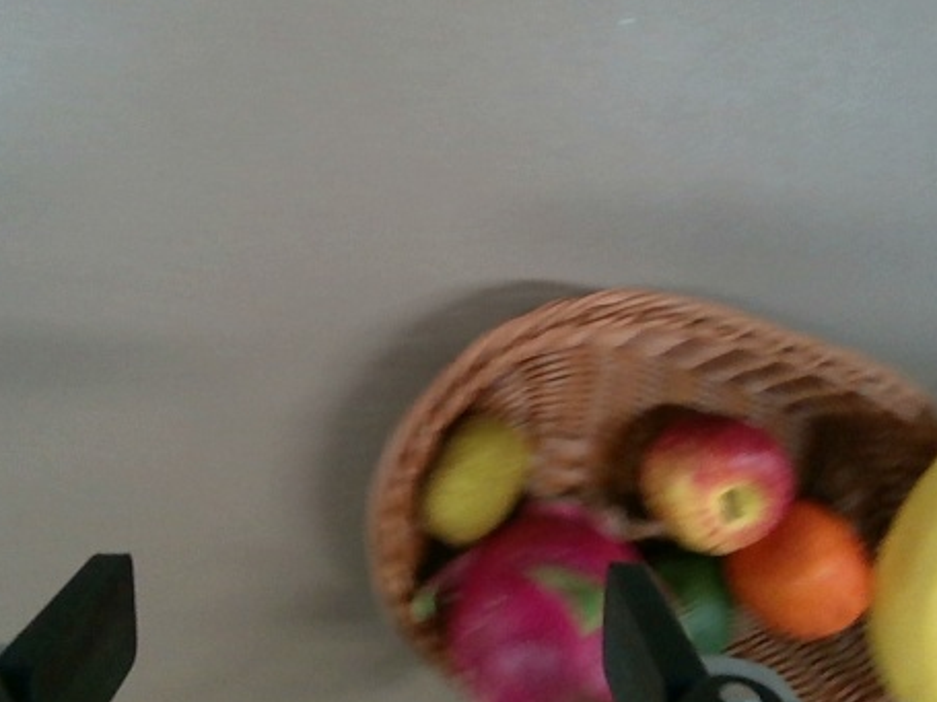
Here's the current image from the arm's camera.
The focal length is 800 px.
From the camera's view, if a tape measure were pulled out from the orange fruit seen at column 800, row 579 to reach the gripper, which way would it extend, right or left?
Left.
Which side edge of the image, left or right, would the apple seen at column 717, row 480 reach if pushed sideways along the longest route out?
Left.
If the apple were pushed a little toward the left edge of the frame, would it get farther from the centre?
No.
